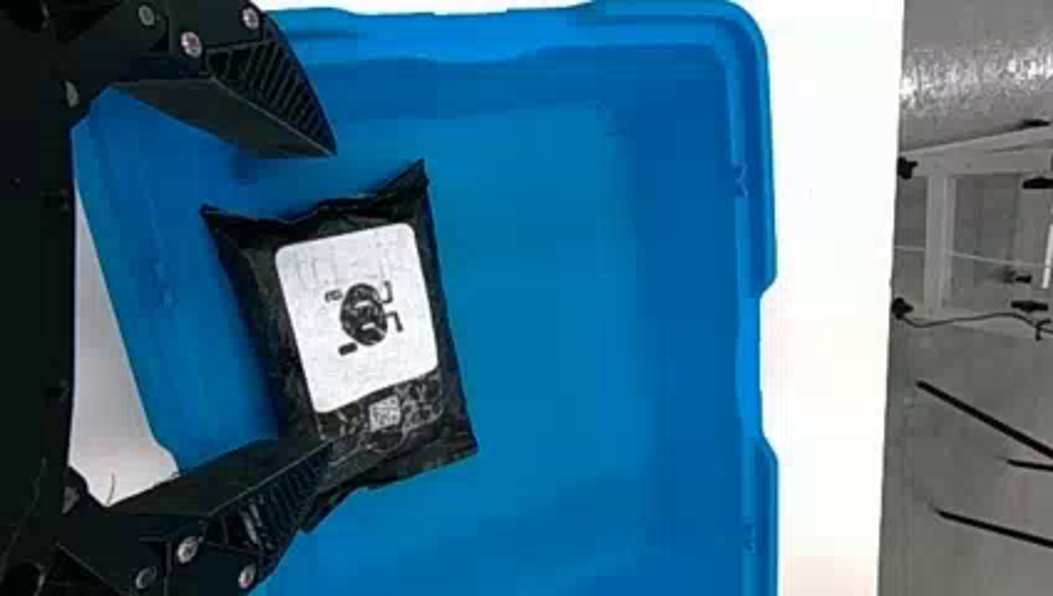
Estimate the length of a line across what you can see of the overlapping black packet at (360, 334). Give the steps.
Real size ≈ 12.0 cm
Endpoints: (317, 203), (407, 475)
Size in pixels = √((407 - 317)² + (475 - 203)²) = 287 px
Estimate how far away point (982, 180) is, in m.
1.556
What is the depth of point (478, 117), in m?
0.246
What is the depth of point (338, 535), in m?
0.256
